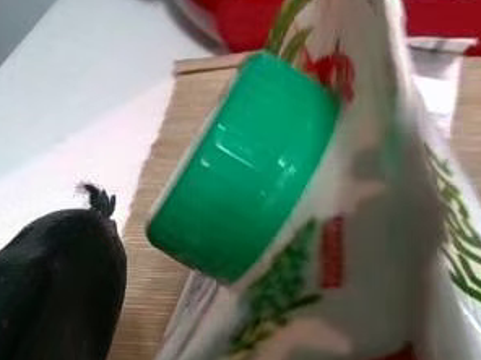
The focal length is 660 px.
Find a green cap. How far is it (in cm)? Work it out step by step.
Location: (239, 184)
Edges: (188, 265), (305, 75)
Apparent span = sqrt((305 - 188)**2 + (265 - 75)**2) = 223 px
Real span ~ 3.3 cm
Distance = focal length * real span / apparent span = 660 * 3.3 / 223 = 9.8 cm
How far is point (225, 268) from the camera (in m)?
0.095
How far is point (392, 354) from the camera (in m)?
0.079
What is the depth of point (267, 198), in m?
0.092
